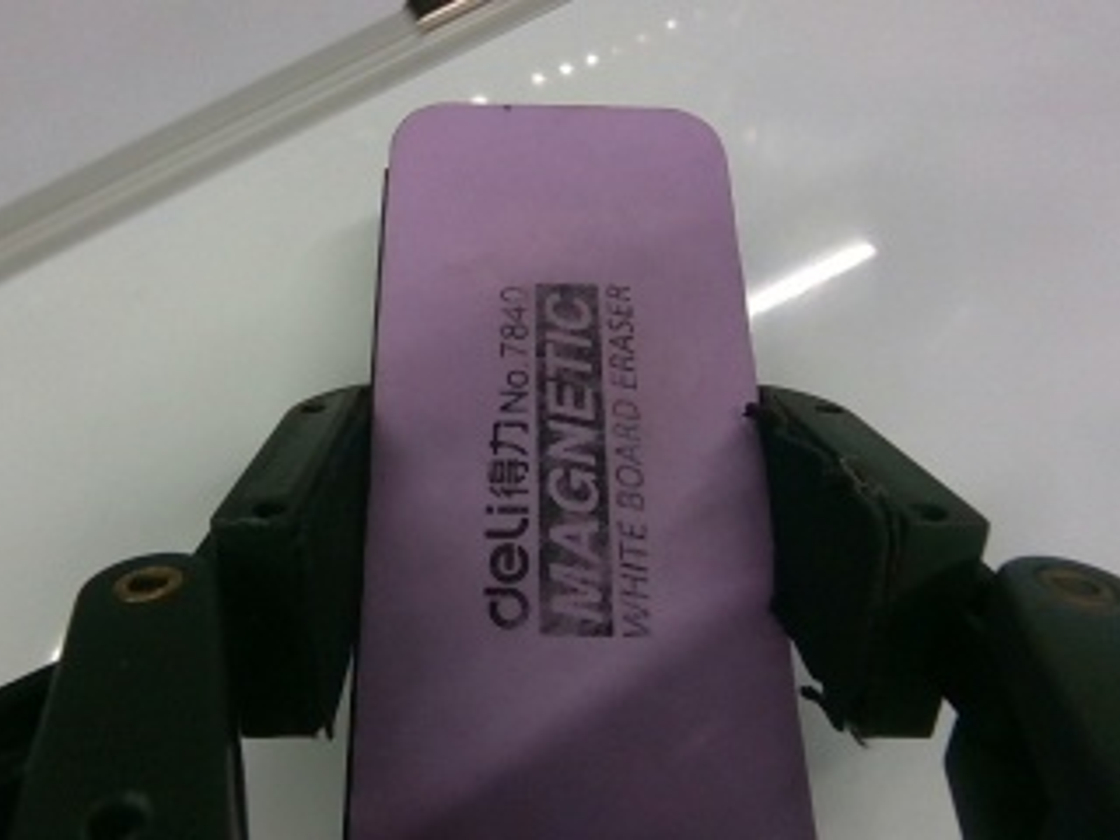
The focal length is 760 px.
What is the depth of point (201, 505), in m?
0.135
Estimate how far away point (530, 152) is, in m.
0.104
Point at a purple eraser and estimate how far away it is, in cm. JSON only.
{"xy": [575, 680], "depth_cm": 7.9}
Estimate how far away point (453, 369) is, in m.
0.092
